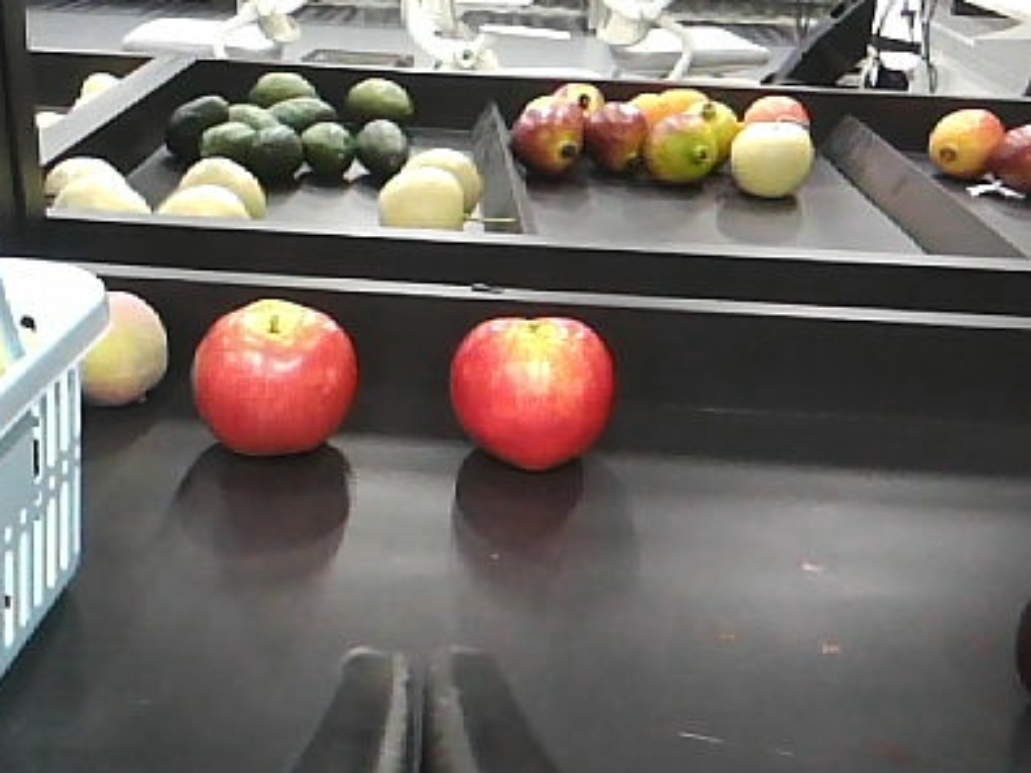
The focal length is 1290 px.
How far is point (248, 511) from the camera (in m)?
0.718
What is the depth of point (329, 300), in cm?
86.0
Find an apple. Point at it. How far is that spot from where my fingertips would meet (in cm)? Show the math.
Where the fingertips would meet: pixel (415, 749), depth: about 12.0 cm
Apple: pixel (274, 368), depth: about 73.5 cm
Forward = object depth - fingertip depth = 73.5 - 12.0 = 61.5 cm
Right of the fingertips: about -8.0 cm
Down from the fingertips: about -6.5 cm
Distance = sqrt(forward^2 + right^2 + down^2) = sqrt(61.5^2 + (-8.0)^2 + (-6.5)^2) = 62.4 cm
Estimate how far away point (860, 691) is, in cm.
58.5
